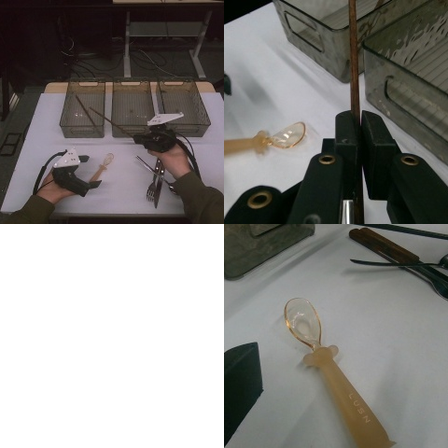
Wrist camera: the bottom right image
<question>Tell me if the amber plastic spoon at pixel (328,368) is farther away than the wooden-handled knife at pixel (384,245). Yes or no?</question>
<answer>no</answer>
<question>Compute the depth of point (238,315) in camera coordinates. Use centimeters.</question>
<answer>roughly 17.8 cm</answer>
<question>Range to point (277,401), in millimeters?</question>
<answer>roughly 133 mm</answer>
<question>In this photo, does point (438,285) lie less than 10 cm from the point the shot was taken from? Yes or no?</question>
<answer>no</answer>
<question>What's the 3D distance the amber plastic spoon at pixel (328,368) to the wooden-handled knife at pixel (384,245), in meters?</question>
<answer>roughly 0.201 m</answer>
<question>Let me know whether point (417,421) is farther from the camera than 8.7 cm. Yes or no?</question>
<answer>yes</answer>
